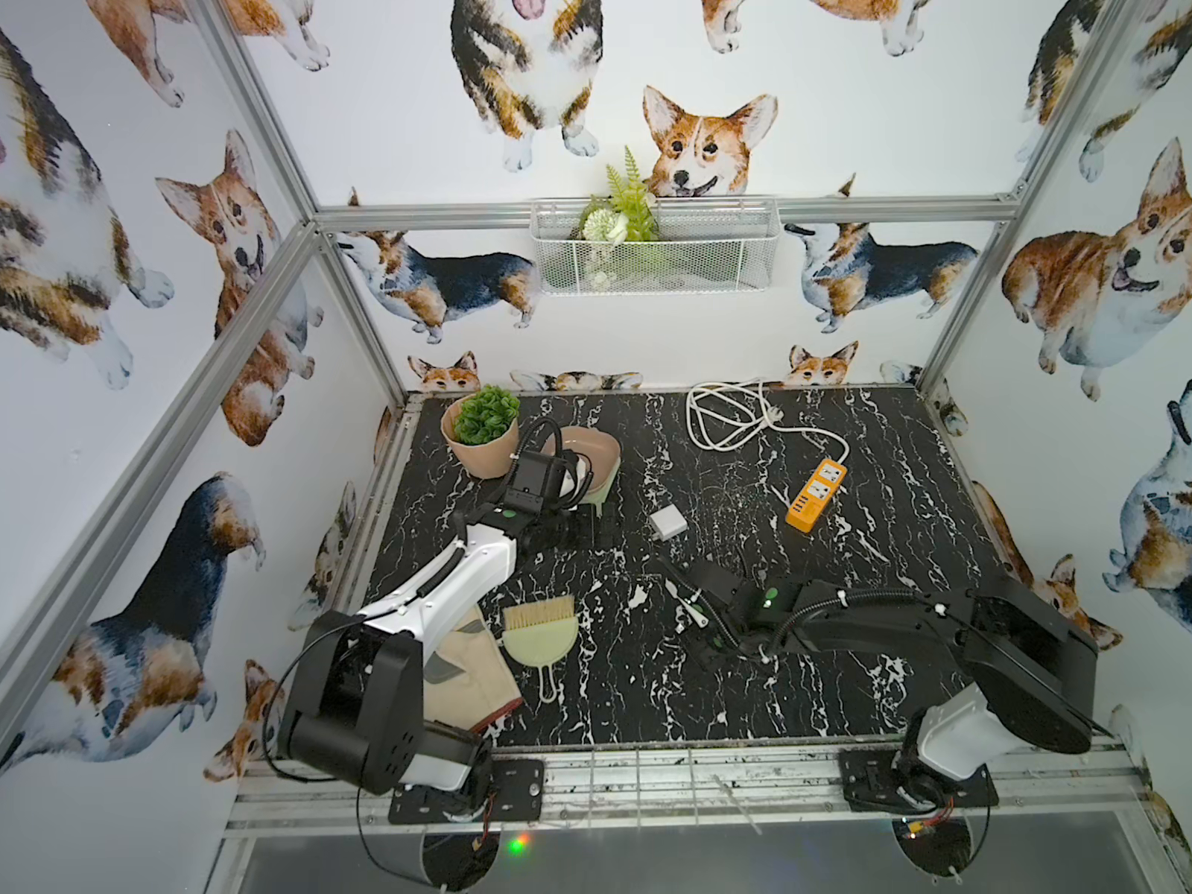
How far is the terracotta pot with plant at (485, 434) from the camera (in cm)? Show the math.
Edge pixels: (451, 451), (519, 417)
Physical span ≈ 13.4 cm
Span in pixels = √((519 - 451)² + (451 - 417)²) = 76 px
Focal length ≈ 560 px
Depth = focal length × physical span / span in pixels = 560 × 13.4 / 76 = 98.7 cm
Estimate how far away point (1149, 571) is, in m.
0.748
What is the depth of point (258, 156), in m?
0.830
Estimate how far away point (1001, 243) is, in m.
0.988
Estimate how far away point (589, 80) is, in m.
0.813
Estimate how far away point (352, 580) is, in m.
0.987
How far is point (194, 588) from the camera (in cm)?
68.7
